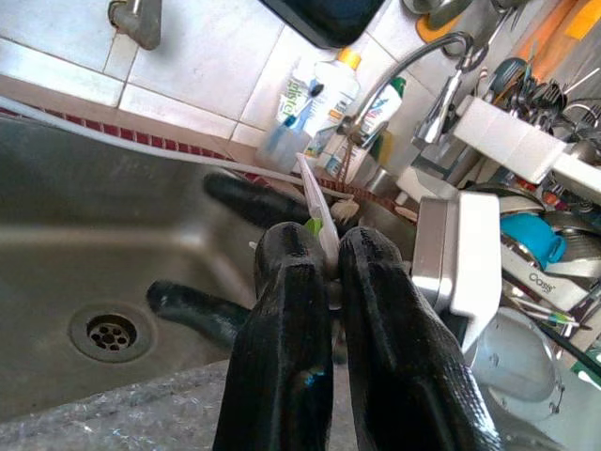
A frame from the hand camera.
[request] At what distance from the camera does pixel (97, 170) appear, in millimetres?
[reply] 436
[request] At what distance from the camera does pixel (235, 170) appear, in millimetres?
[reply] 557
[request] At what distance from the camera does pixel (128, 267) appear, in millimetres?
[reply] 487
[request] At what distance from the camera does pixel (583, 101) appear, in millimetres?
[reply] 887
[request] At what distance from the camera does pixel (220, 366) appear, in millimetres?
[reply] 203
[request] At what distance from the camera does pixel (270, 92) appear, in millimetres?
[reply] 648
